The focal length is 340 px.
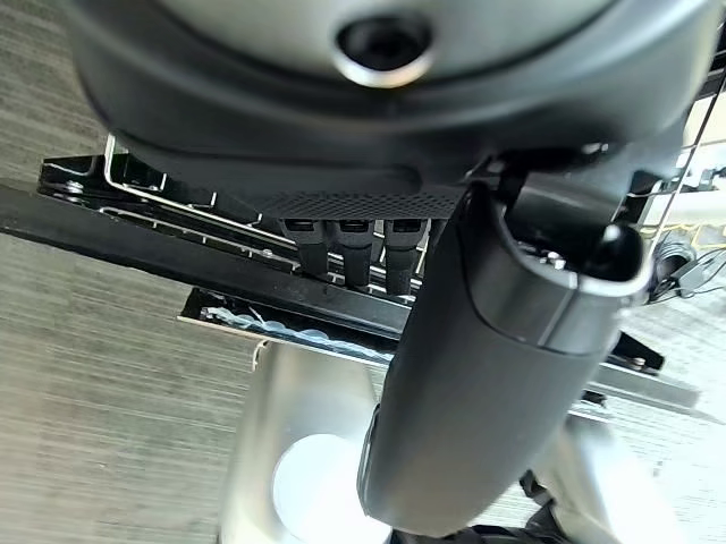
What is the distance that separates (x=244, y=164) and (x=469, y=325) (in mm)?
49

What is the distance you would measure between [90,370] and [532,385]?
937 millimetres

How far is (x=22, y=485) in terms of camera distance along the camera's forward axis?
0.754 meters

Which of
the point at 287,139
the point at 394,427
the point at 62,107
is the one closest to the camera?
the point at 287,139

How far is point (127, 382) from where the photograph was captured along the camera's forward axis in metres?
0.754

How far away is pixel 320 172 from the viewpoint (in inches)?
2.43

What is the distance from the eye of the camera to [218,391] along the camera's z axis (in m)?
0.799

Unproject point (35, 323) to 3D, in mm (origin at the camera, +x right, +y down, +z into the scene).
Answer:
(-678, 75, 676)

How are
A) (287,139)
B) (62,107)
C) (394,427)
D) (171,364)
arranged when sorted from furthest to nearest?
(171,364)
(62,107)
(394,427)
(287,139)

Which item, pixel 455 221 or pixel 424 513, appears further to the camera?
pixel 424 513

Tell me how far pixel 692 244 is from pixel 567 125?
1128 millimetres

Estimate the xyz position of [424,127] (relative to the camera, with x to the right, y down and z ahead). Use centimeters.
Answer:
(0.7, -2.4, 5.2)

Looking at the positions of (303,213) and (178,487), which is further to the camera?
(178,487)

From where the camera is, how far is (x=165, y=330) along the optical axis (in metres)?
0.738

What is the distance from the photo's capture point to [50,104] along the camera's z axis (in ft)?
1.917

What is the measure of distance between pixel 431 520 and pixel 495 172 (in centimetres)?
9.6

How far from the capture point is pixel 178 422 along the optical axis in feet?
2.628

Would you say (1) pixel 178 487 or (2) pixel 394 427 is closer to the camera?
(2) pixel 394 427

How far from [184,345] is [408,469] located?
2.618ft

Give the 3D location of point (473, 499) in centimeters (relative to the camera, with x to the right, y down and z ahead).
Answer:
(2.4, 5.4, 8.7)

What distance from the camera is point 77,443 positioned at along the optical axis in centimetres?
76.3

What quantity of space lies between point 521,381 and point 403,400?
3.1cm

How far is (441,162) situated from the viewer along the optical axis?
60 millimetres
